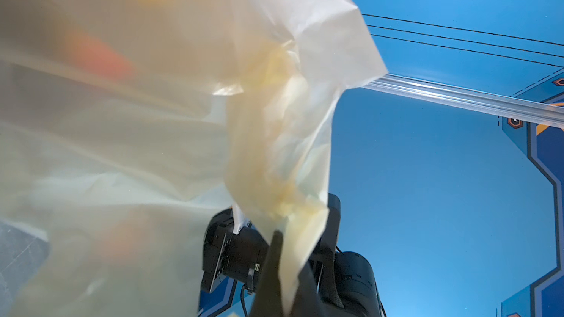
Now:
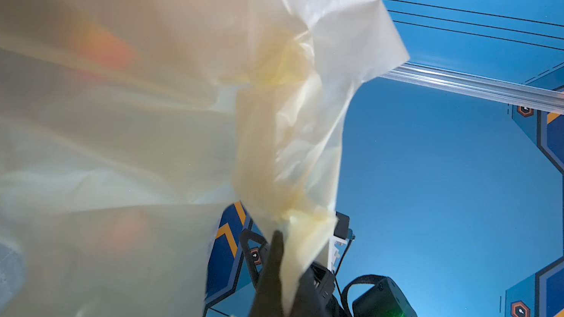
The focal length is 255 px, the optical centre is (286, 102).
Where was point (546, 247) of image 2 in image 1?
[540, 258]
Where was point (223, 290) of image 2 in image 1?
[220, 304]
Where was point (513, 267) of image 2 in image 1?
[508, 279]
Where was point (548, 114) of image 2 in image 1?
[537, 126]
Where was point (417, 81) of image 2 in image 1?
[410, 94]
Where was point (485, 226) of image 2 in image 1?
[479, 238]
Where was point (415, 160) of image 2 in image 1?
[409, 172]
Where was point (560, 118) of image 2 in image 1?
[549, 130]
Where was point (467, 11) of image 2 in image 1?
[453, 27]
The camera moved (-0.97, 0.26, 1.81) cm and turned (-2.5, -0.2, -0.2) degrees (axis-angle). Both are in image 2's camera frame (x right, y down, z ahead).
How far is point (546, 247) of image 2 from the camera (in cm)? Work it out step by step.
Same point in image 1: (540, 258)
Lens distortion: small, but non-square pixels can throw off triangulation
Depth ≈ 65.9 cm
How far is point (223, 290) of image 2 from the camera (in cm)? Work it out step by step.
Same point in image 1: (220, 304)
Lens distortion: small, but non-square pixels can throw off triangulation
Depth ≈ 70.6 cm
